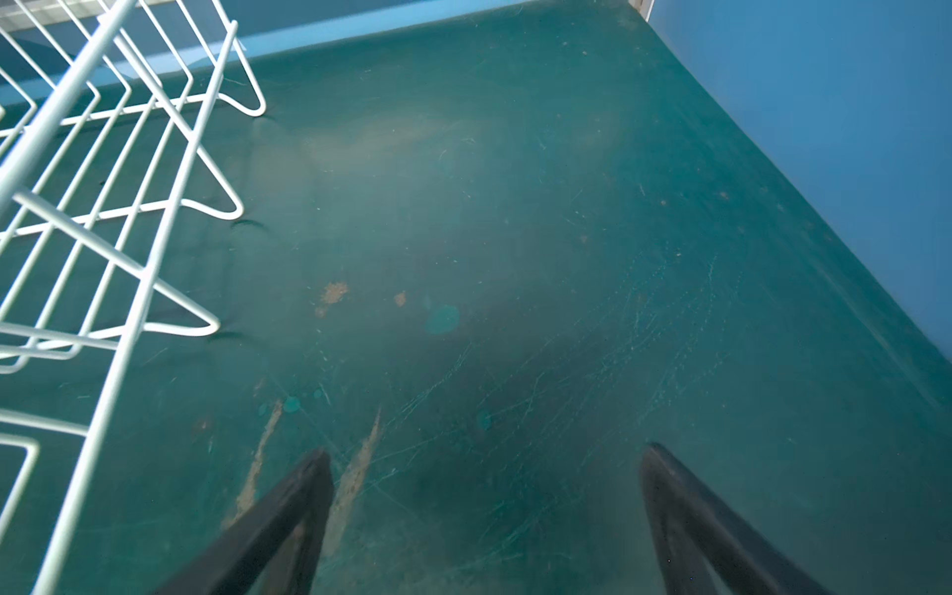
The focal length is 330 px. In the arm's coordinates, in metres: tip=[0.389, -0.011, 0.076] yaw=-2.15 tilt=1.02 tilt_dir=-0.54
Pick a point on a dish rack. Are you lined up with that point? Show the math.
Dish rack: at (84, 73)
Spot straight below the gripper: (487, 481)
Gap right in the image ≈ -0.138 m
Gap up in the image ≈ 0.110 m
Image right, in the arm's axes = (cos(yaw), sin(yaw)) = (cos(-2.15), sin(-2.15)) = (-0.547, -0.837)
Image up, in the arm's axes = (-sin(yaw), cos(yaw)) = (0.837, -0.547)
Move = gap right × image right + gap up × image up = -0.138 × (-0.547, -0.837) + 0.110 × (0.837, -0.547) = (0.168, 0.055) m
Goal = tip + move = (0.389, -0.011) + (0.168, 0.055) = (0.557, 0.044) m
Length of the move = √(0.168² + 0.055²) = 0.177 m
Lined up (within 0.02 m)? 0.177 ≥ 0.02, so no
